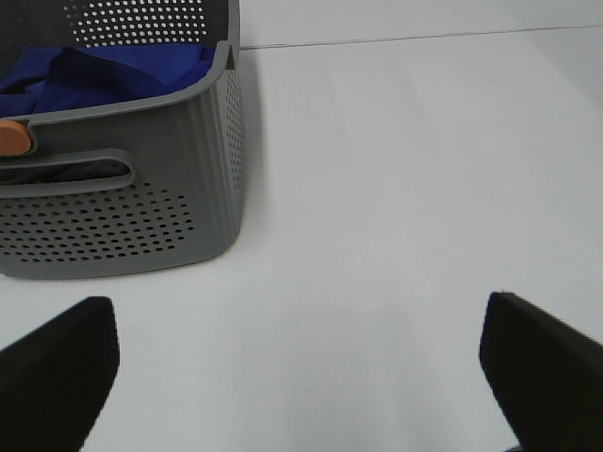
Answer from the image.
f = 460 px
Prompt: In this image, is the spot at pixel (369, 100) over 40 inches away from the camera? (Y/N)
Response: N.

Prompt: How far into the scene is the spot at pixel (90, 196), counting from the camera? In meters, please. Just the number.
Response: 0.340

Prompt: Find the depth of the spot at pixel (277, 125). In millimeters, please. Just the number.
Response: 572

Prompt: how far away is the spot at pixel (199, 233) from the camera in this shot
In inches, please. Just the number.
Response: 15.8

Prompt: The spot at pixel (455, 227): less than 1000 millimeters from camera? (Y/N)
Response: Y.

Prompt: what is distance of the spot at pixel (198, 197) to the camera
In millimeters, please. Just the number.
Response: 369

